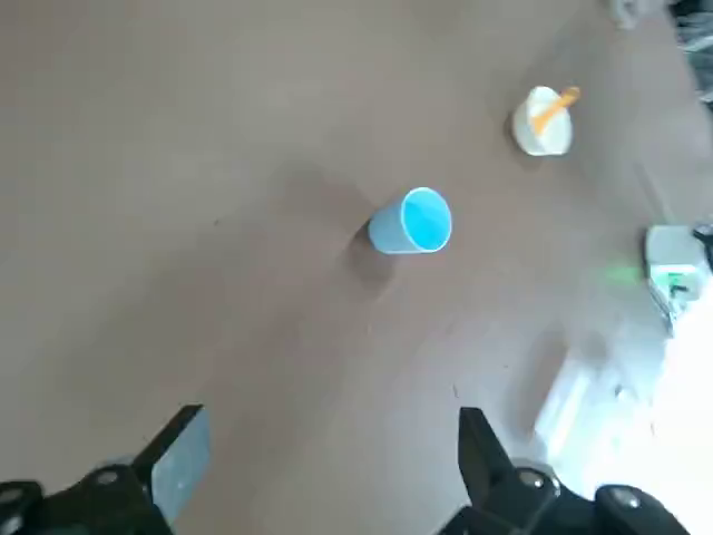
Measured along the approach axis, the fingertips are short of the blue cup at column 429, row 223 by 0.396 m.
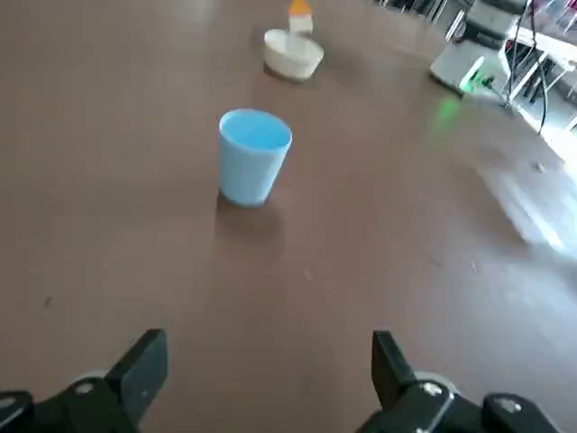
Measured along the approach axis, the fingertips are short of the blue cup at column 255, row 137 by 0.259 m.
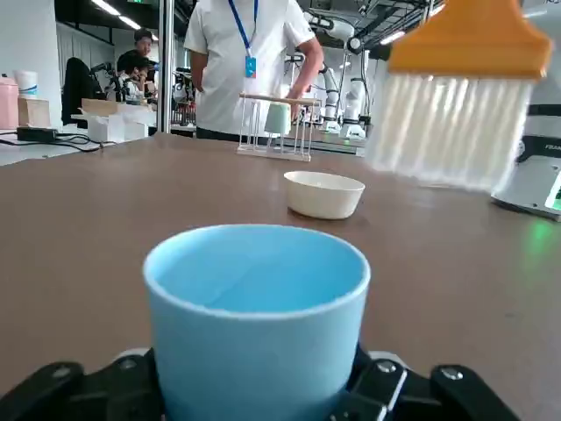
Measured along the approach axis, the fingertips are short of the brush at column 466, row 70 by 0.088 m.
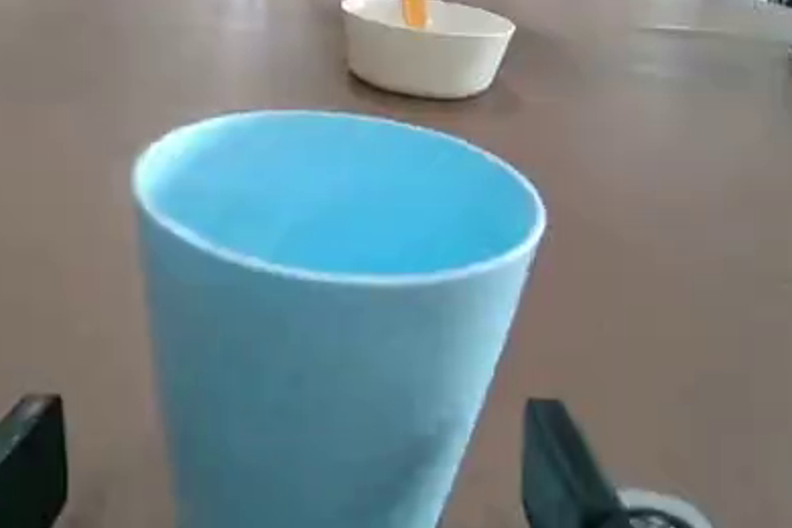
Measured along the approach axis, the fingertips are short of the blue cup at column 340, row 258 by 0.032 m.
